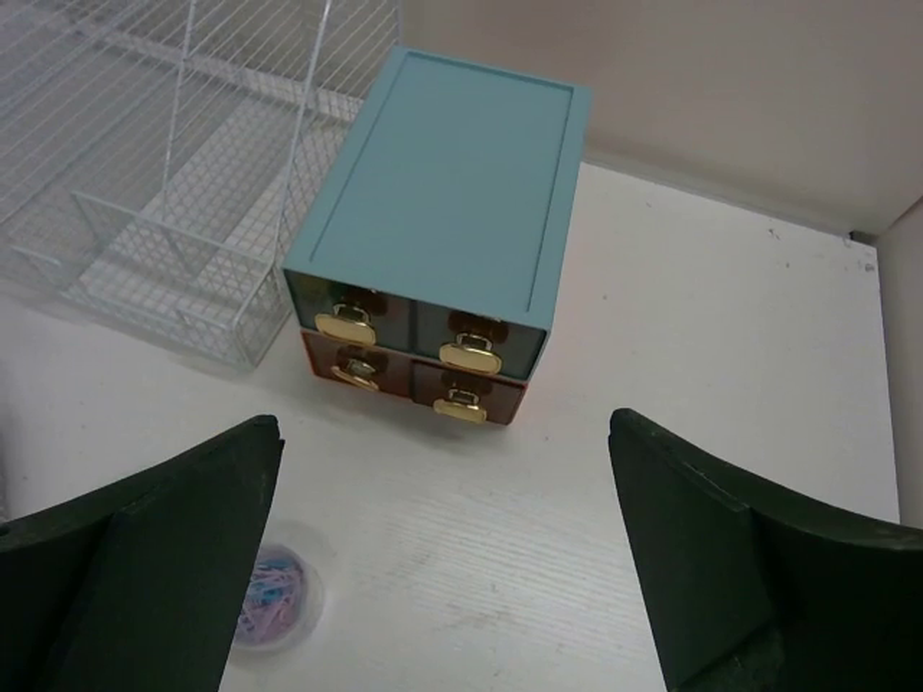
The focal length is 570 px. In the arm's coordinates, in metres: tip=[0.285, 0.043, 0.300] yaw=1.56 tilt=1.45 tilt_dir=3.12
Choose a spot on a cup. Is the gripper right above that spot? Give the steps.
Cup: pixel (271, 588)
Spot straight below the gripper: (421, 605)
Error right in the image: about -0.091 m
Error up in the image: about 0.001 m
Image right, in the arm's axes = (cos(yaw), sin(yaw)) = (cos(1.56), sin(1.56)) = (0.011, 1.000)
Image up, in the arm's axes = (-sin(yaw), cos(yaw)) = (-1.000, 0.011)
Move = error right * image right + error up * image up = -0.091 * (0.011, 1.000) + 0.001 * (-1.000, 0.011) = (-0.002, -0.091) m
Target = tip + move = (0.285, 0.043) + (-0.002, -0.091) = (0.283, -0.048) m
Distance to move = sqrt((-0.002)^2 + (-0.091)^2) = 0.091 m
Lined up (within 0.02 m)? 0.091 >= 0.02, so no
